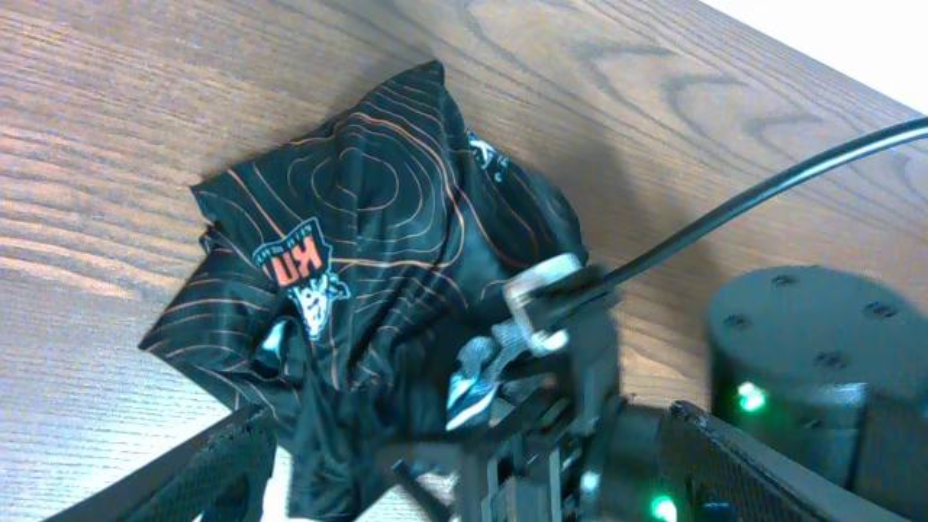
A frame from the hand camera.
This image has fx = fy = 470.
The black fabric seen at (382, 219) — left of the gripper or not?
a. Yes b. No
a. Yes
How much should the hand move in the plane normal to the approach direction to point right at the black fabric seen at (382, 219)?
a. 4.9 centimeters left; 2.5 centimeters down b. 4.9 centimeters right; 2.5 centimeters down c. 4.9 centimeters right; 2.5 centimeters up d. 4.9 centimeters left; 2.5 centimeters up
a. 4.9 centimeters left; 2.5 centimeters down
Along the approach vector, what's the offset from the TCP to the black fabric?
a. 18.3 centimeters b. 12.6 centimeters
a. 18.3 centimeters
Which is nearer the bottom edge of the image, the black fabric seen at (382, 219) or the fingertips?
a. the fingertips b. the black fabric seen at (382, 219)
a. the fingertips
